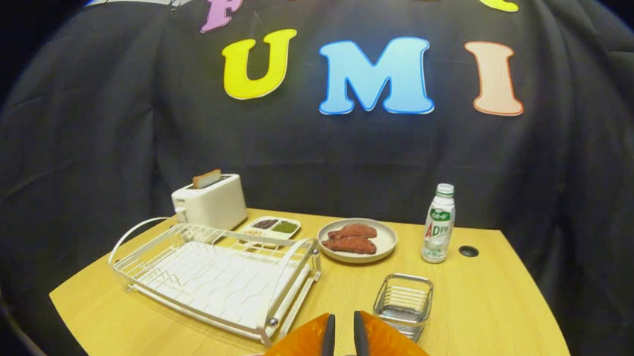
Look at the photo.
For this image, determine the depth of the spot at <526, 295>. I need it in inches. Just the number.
12.2

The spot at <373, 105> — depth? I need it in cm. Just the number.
71.6

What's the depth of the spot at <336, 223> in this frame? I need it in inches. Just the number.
27.1

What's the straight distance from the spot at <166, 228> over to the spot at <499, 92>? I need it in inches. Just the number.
48.4

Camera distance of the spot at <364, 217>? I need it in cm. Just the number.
78.9

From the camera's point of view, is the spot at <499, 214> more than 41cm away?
Yes

